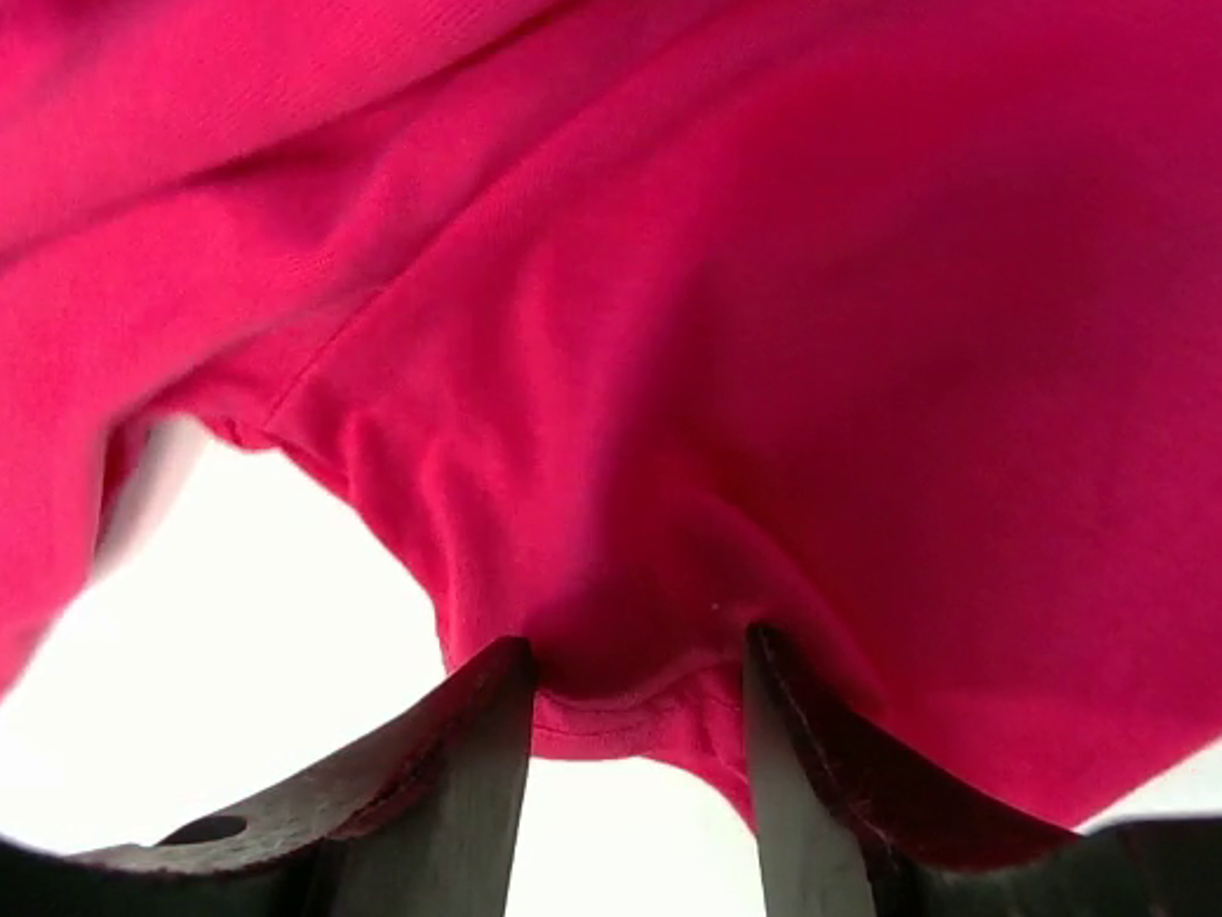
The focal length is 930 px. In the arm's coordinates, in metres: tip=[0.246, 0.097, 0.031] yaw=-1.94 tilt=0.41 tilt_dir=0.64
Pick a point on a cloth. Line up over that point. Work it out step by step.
Cloth: pixel (938, 318)
Spot straight below the gripper: (637, 650)
Gap right in the picture ~ 0.036 m
Gap up in the picture ~ 0.054 m
Picture right, in the arm's axes = (cos(yaw), sin(yaw)) = (cos(-1.94), sin(-1.94)) = (-0.361, -0.933)
Picture up, in the arm's axes = (-sin(yaw), cos(yaw)) = (0.933, -0.361)
Move = gap right * picture right + gap up * picture up = 0.036 * (-0.361, -0.933) + 0.054 * (0.933, -0.361) = (0.037, -0.053) m
Target = tip + move = (0.246, 0.097) + (0.037, -0.053) = (0.283, 0.044) m
Distance to move = sqrt(0.037**2 + (-0.053)**2) = 0.065 m
Already lined up (within 0.02 m)? 0.065 >= 0.02, so no
